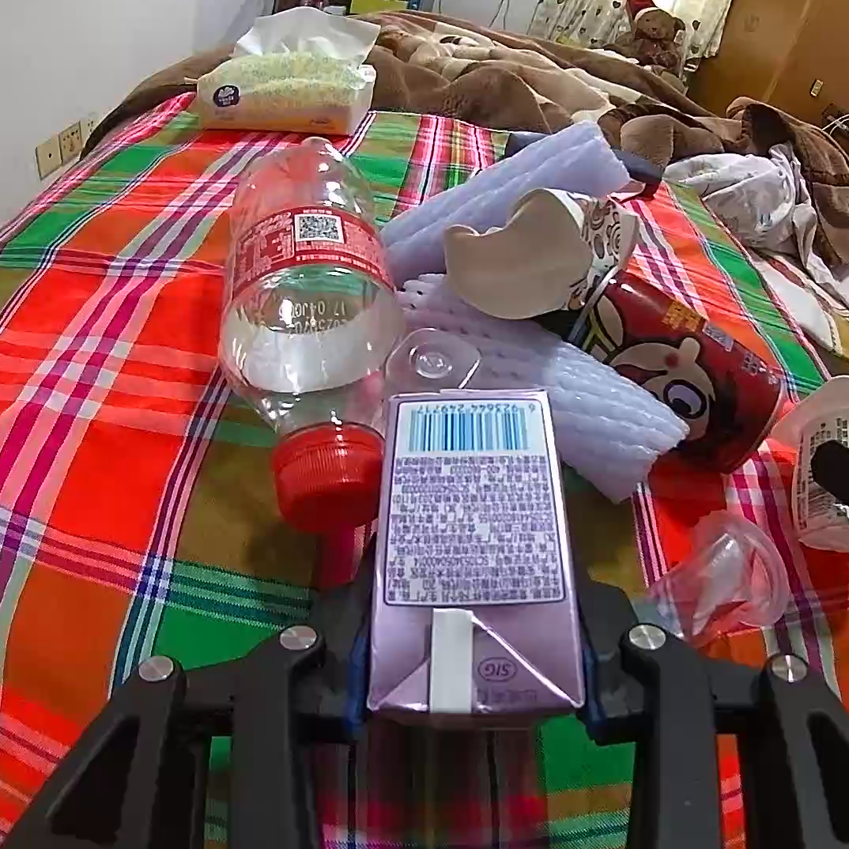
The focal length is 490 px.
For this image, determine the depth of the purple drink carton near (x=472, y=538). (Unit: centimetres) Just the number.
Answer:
8.9
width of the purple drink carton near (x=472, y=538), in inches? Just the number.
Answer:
1.4
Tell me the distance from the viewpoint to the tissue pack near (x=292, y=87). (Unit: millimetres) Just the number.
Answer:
286
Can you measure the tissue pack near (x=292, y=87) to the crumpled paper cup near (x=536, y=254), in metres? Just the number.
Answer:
0.292
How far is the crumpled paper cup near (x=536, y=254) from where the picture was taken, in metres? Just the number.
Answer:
0.144
